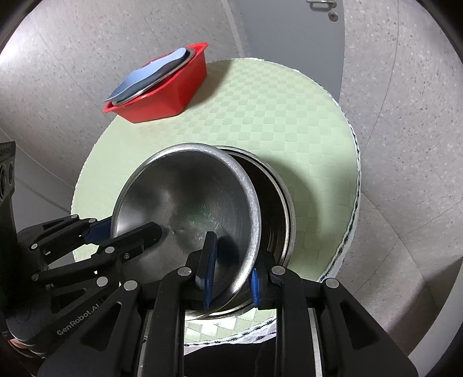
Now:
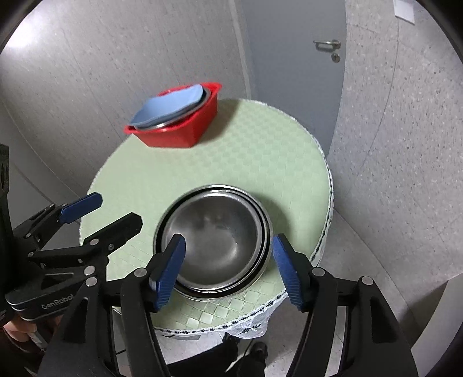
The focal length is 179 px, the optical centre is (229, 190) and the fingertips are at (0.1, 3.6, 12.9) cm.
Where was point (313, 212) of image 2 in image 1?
[340, 177]
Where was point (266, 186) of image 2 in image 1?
[274, 147]
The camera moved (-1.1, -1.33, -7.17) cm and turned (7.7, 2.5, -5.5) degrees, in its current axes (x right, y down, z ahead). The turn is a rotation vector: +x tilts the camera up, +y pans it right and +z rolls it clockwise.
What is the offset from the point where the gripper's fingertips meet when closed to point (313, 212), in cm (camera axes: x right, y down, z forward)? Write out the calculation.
Same point in image 1: (340, 177)
Lens distortion: too large to triangulate
Estimated depth ≈ 25.2 cm
Right of the camera ≈ 12.9 cm
Down from the camera ≈ 3.5 cm
From the fingertips = (right, down, depth) − fingertips = (12.9, 3.5, 25.2) − (0.1, 3.6, 12.9) = (12.8, -0.1, 12.3) cm
Is that point where the fingertips would close? no
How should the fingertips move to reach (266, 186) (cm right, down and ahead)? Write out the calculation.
Same point in image 1: (274, 147)
Lens distortion: too large to triangulate
Estimated depth ≈ 29.8 cm
Right of the camera = (x − centre x) × depth / focal length = (266 − 229) × 29.8 / 179 = 6.2 cm
Down from the camera = (y − centre y) × depth / focal length = (186 − 190) × 29.8 / 179 = -0.7 cm
From the fingertips = (right, down, depth) − fingertips = (6.2, -0.7, 29.8) − (0.1, 3.6, 12.9) = (6.1, -4.3, 16.9) cm
Is that point where the fingertips would close? no
